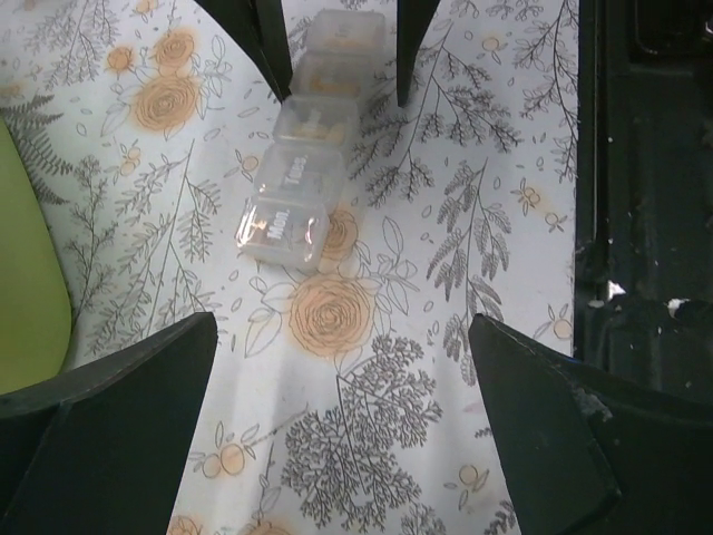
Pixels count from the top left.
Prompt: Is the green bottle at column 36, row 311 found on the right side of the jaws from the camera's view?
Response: no

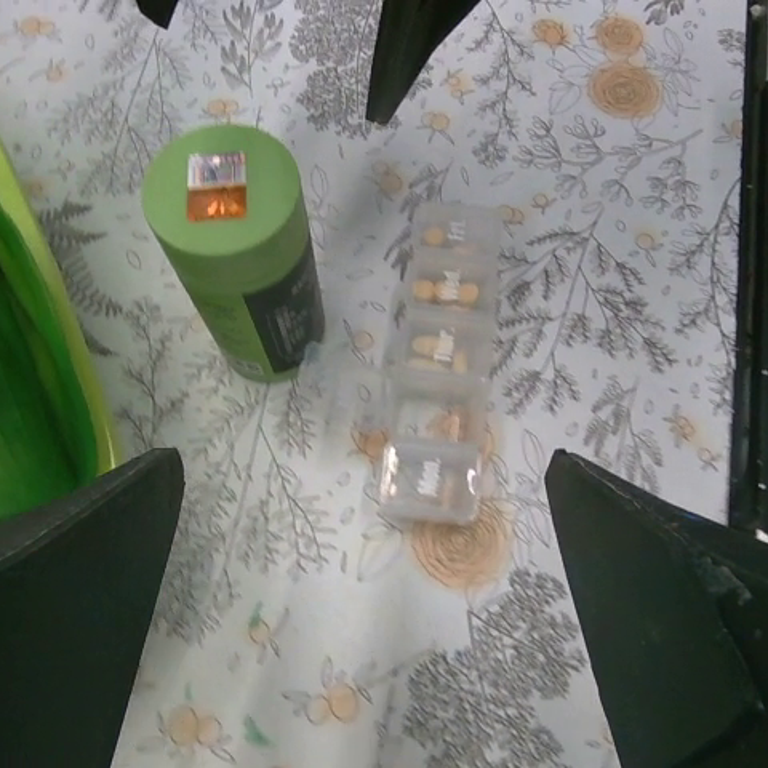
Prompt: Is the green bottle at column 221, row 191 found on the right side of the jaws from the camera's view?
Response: no

